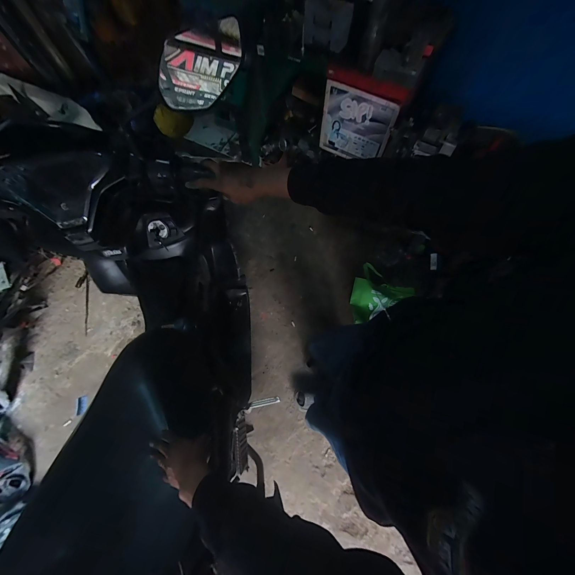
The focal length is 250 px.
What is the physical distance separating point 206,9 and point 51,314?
5.840 feet

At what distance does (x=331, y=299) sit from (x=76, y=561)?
1.244 meters

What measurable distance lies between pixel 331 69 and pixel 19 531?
5.800 feet

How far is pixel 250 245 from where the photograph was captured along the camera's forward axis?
4.926 feet

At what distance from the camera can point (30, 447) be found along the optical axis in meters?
1.262

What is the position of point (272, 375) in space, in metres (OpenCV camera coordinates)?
(-0.081, 0.465, 1.338)

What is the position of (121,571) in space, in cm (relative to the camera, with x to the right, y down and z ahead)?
(-28.5, 48.9, 43.5)

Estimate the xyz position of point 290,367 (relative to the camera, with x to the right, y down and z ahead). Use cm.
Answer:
(1.4, 42.6, 135.7)

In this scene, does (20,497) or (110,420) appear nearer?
(110,420)

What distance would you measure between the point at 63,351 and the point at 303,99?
1.962m

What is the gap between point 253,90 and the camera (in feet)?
4.737

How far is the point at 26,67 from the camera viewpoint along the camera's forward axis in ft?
4.947

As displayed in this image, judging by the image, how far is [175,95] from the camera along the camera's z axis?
0.694m

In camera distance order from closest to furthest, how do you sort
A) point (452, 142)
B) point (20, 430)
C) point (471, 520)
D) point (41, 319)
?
point (471, 520) → point (452, 142) → point (20, 430) → point (41, 319)

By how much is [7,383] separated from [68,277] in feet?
2.047

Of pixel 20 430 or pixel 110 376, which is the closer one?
pixel 110 376

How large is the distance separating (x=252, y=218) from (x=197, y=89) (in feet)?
2.972

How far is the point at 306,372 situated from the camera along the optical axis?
1.341 metres

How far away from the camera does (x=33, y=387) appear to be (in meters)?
1.337

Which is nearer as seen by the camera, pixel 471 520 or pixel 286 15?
pixel 471 520

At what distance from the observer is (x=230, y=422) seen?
2.584ft

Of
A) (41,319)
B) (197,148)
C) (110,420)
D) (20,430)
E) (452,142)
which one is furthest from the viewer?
(197,148)

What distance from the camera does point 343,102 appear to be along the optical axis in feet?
4.284
